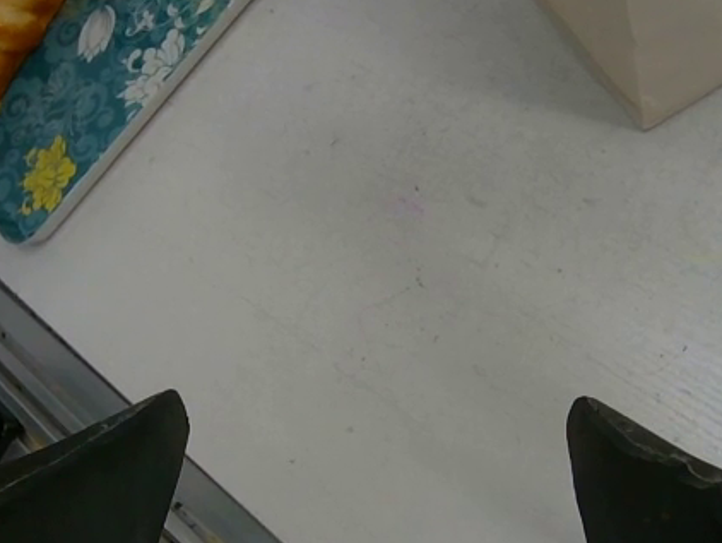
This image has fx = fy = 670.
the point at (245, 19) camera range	492mm
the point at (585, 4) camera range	302mm
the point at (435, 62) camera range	410mm
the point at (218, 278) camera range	424mm
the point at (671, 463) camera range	98mm
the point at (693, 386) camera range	289mm
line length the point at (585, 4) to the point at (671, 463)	257mm
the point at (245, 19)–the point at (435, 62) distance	158mm
